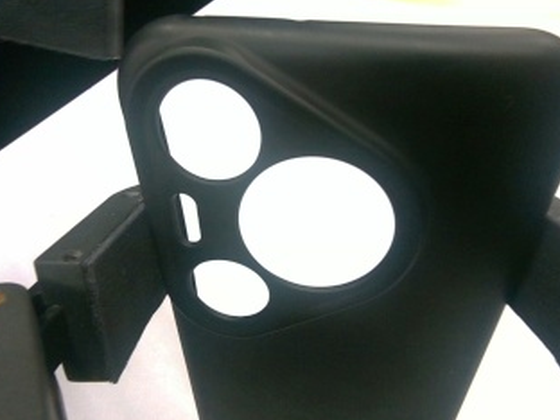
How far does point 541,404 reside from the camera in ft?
0.51

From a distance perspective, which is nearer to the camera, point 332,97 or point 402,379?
point 332,97

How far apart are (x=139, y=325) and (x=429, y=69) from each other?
74 mm

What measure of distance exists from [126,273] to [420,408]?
80 mm

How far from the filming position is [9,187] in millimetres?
380

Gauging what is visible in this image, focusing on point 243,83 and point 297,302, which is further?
point 297,302

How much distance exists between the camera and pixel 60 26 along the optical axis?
4.10 inches

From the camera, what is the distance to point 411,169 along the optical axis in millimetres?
69

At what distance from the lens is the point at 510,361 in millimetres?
168

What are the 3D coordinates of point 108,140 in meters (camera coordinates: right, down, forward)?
(-0.163, -0.066, 0.378)

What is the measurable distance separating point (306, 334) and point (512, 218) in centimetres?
5.0

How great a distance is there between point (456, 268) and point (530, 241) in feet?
0.05

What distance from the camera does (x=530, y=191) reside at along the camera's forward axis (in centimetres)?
7.0

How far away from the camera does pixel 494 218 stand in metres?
0.07

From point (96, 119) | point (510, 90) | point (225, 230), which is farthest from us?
point (96, 119)

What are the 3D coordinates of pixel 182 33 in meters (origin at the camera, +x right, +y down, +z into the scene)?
(-0.016, -0.029, 0.065)

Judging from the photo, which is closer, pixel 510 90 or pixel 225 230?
pixel 510 90

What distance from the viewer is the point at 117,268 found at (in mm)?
74

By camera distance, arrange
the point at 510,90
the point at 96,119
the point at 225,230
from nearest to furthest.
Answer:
1. the point at 510,90
2. the point at 225,230
3. the point at 96,119

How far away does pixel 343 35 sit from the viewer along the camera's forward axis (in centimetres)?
6.3

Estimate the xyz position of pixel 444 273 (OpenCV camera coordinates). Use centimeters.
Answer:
(3.4, 1.3, 7.8)

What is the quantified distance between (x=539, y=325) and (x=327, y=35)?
0.07 meters
